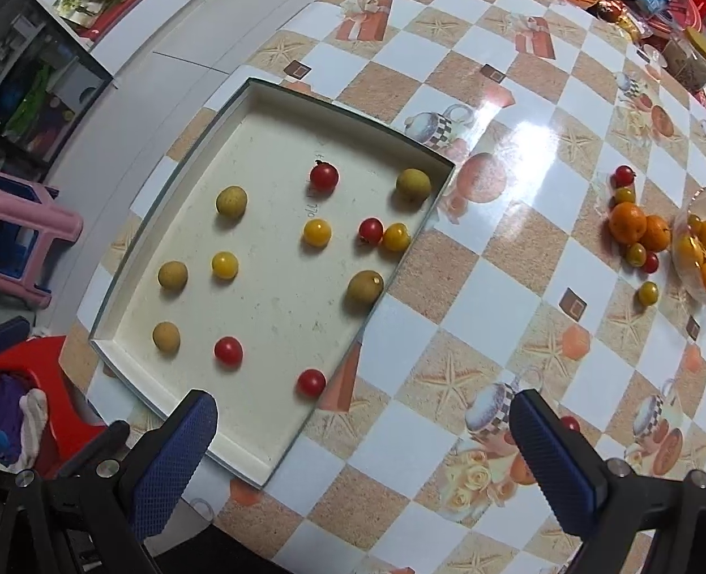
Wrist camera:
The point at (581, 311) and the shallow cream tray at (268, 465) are 296 millimeters apart.
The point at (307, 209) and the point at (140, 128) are 1147 millimeters apart.
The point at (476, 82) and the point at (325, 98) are 155 millimeters apart.
